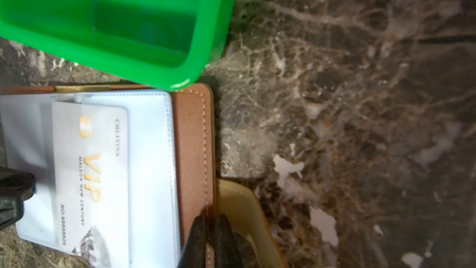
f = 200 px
Quick one: gripper-relative move to the pale VIP card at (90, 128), all three components? Give it in millimeters. Use signs: + is right and down and forward.
Answer:
-63, -29, +34
Quick one: gripper-relative move to the green tray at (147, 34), all three components? Give it in millimeters. Count right and down and forward as positive.
Answer:
-29, -73, +44
